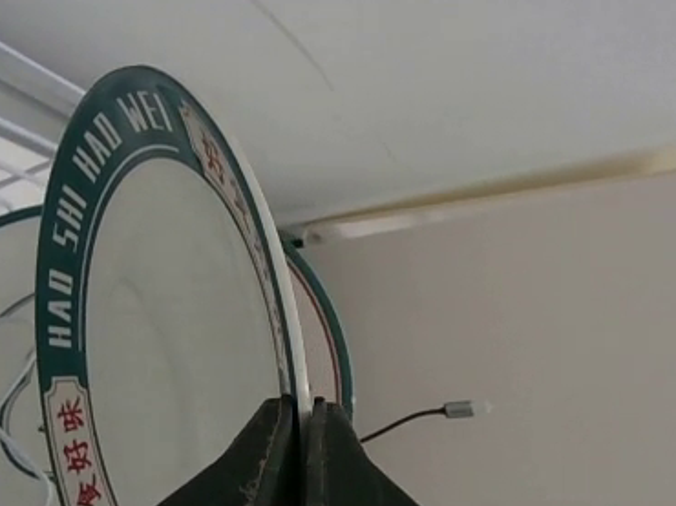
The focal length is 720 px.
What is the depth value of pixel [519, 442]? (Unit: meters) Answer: About 0.846 m from the camera.
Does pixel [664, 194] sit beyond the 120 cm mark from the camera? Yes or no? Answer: no
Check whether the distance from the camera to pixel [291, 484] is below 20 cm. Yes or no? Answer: yes
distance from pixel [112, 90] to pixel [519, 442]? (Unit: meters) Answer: I get 0.773 m.
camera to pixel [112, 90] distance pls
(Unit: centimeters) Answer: That's 17.4 cm.
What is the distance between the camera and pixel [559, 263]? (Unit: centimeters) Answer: The camera is 87.2 cm from pixel [559, 263].
